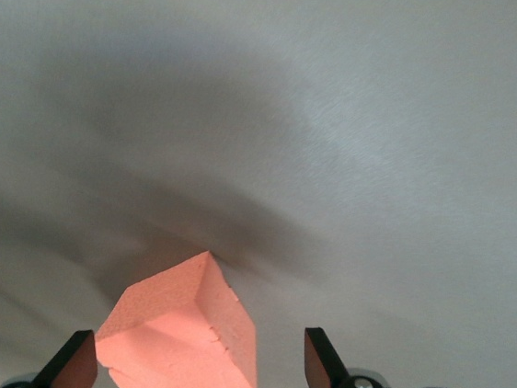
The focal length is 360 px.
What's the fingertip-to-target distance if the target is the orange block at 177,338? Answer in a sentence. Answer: Right now, the orange block at 177,338 is 1.3 centimeters from the gripper tips.
